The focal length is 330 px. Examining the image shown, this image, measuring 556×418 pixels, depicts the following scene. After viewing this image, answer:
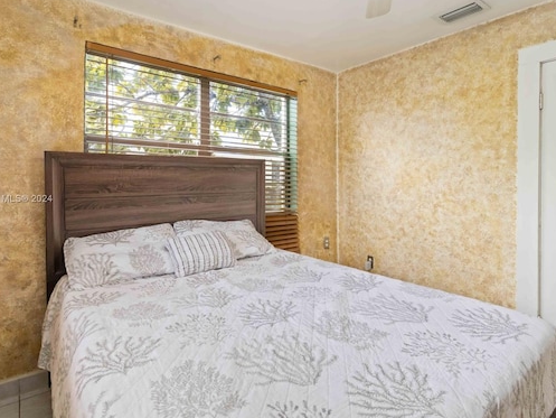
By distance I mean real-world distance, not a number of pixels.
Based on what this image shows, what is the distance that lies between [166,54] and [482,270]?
292cm

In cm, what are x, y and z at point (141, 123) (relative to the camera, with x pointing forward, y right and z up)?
(236, -99, 62)

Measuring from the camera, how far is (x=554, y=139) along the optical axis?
2252mm

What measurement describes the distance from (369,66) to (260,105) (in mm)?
1194

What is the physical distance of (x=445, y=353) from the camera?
1102mm

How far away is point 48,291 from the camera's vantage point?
1977 mm

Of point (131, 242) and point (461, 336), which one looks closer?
point (461, 336)

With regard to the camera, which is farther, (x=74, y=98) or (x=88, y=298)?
(x=74, y=98)

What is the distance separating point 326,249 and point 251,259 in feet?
4.58

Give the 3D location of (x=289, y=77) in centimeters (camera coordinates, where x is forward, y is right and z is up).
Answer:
(318, 11, 127)

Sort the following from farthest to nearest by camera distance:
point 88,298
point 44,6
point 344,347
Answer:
point 44,6 → point 88,298 → point 344,347

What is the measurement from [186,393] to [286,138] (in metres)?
2.68

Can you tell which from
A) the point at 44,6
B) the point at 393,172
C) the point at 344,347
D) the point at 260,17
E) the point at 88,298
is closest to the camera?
the point at 344,347

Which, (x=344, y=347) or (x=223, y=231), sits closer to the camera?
(x=344, y=347)

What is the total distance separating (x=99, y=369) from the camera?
38.8 inches

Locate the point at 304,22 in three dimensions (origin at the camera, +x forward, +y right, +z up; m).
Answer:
(2.46, 0.20, 1.40)

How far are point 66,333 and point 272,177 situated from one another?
218 cm

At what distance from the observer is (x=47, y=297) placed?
79.1 inches

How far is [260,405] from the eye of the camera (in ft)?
2.72

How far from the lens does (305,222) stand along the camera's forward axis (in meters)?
3.38

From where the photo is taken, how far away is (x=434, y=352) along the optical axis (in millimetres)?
1108

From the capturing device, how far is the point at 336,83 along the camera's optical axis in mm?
3595

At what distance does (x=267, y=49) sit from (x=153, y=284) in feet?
7.40
